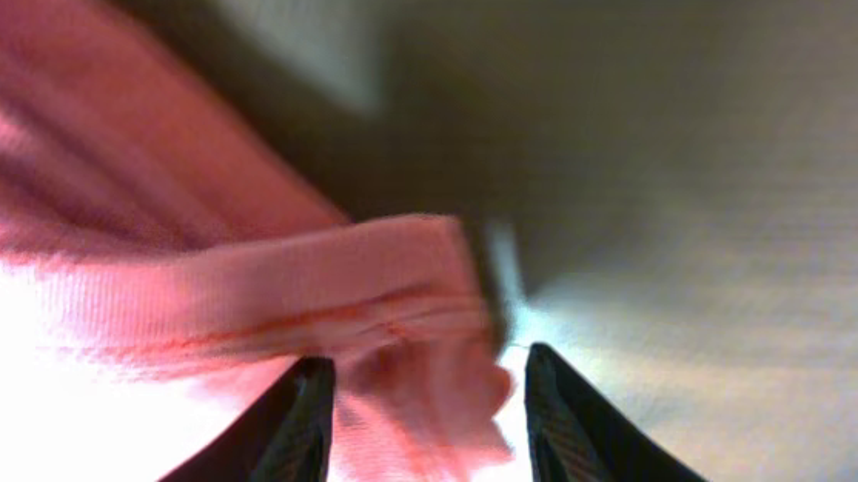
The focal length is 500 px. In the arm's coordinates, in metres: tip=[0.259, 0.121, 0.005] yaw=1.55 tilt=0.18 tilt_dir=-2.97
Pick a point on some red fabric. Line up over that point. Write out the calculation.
Red fabric: at (154, 268)
Going straight down, the gripper lands at: (426, 353)
Error right in the image: about -0.052 m
Error up in the image: about 0.021 m
Image right, in the arm's axes = (cos(yaw), sin(yaw)) = (cos(1.55), sin(1.55)) = (0.021, 1.000)
Image up, in the arm's axes = (-sin(yaw), cos(yaw)) = (-1.000, 0.021)
Move = error right * image right + error up * image up = -0.052 * (0.021, 1.000) + 0.021 * (-1.000, 0.021) = (-0.022, -0.052) m
Goal = tip + move = (0.259, 0.121) + (-0.022, -0.052) = (0.237, 0.069) m
Distance to move = sqrt((-0.022)^2 + (-0.052)^2) = 0.056 m
Lined up already (within 0.02 m)? 0.056 >= 0.02, so no
